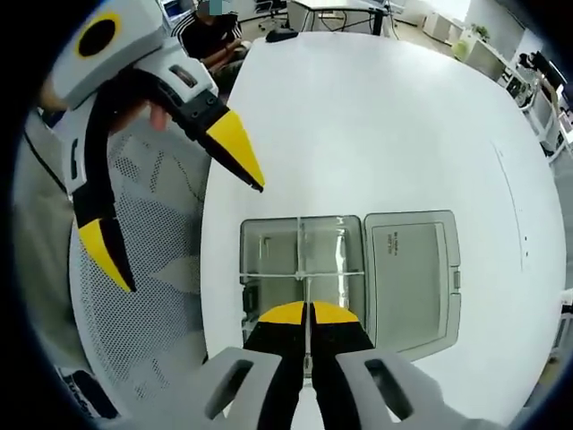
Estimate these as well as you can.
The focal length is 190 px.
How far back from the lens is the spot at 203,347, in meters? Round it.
Its depth is about 0.21 m.
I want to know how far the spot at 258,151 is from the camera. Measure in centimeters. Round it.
About 25 cm from the camera.
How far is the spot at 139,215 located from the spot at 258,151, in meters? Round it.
~0.19 m
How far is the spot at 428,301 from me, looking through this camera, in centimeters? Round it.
Depth: 16 cm.
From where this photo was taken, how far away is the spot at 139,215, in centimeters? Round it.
18 cm.
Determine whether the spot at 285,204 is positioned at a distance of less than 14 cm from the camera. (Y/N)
N.
